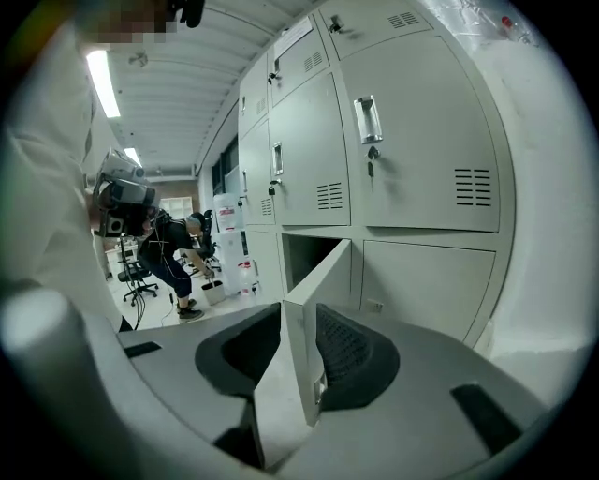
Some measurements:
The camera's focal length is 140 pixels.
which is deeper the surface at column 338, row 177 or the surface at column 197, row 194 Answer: Of the surface at column 338, row 177 and the surface at column 197, row 194, the one farther from the camera is the surface at column 197, row 194.
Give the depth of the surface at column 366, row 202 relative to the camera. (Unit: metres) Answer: The depth of the surface at column 366, row 202 is 0.27m.
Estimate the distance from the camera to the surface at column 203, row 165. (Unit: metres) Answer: The surface at column 203, row 165 has a depth from the camera of 3.37m.
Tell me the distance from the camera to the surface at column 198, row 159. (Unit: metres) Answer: From the lens, the surface at column 198, row 159 is about 3.31m away.
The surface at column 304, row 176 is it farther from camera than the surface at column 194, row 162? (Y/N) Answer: N
